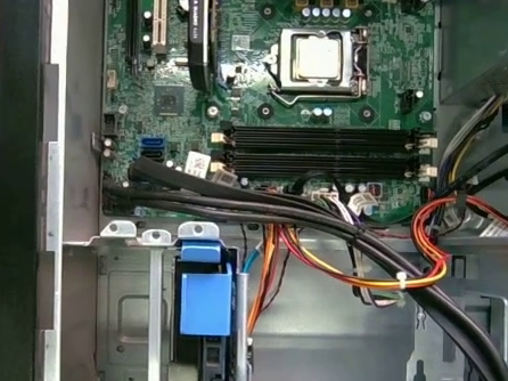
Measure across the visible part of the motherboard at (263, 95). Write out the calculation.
Physical size: about 24.5 cm
Endpoints: (104, 95), (433, 95)
Size in the image = 433 - 104 = 329 px
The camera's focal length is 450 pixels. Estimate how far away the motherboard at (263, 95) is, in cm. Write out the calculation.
Distance = focal length * physical size / size in the image = 450 * 24.5 / 329 = 33.5 cm
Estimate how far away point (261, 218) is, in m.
0.26
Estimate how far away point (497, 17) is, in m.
0.27
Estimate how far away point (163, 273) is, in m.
0.20
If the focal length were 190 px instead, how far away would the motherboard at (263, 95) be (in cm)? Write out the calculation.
Distance = focal length * physical size / size in the image = 190 * 24.5 / 329 = 14.1 cm
